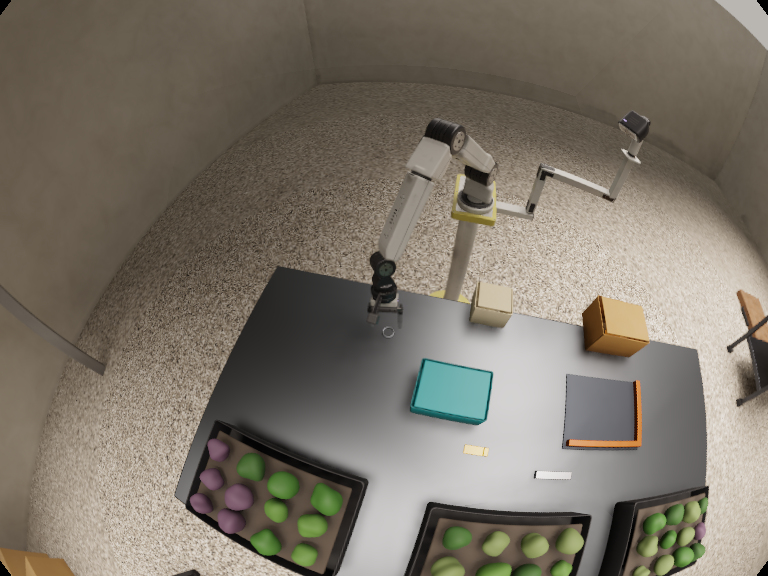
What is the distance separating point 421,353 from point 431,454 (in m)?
0.299

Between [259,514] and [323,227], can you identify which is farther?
[323,227]

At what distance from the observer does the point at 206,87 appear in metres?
2.851

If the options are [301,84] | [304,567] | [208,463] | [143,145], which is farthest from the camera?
[301,84]

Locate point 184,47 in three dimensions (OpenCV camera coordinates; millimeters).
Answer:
(-2693, -3246, 2142)

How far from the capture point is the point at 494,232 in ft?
7.462

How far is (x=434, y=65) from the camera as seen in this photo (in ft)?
15.277

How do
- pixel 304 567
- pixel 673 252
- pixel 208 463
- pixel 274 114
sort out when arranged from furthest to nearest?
pixel 274 114 > pixel 673 252 > pixel 208 463 > pixel 304 567

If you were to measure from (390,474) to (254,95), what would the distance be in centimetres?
557.8

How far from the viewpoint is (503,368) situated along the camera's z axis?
2.549 feet

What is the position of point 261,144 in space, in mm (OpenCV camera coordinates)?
(-1860, -2179, 3656)

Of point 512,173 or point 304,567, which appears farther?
point 512,173

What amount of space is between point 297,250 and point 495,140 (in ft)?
9.824

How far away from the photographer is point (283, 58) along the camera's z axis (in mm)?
4127

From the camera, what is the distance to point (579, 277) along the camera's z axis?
1957 millimetres

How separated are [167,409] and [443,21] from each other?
279.90 inches

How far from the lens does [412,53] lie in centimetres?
453.9

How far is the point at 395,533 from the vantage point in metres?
0.532

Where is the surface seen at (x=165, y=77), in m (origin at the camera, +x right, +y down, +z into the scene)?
(-2.803, -2.700, 2.135)

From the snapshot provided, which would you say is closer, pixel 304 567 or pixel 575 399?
pixel 304 567

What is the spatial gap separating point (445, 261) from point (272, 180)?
2.225 m

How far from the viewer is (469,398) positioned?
65.3 cm

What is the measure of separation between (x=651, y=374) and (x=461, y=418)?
79.3 cm
